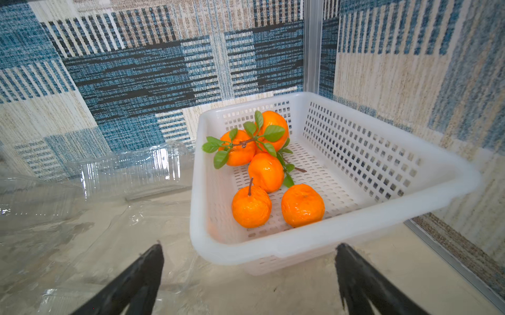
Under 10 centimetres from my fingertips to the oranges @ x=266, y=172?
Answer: no
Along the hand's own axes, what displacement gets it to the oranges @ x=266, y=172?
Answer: right: 2.4 centimetres, then down: 5.5 centimetres, then forward: 17.2 centimetres
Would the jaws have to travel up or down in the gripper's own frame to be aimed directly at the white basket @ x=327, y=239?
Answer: down
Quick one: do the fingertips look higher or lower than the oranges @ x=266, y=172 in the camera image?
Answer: lower
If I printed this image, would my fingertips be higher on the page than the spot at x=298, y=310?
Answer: yes
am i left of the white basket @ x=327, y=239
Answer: yes
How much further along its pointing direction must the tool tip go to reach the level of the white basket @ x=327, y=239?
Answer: approximately 2.8 centimetres
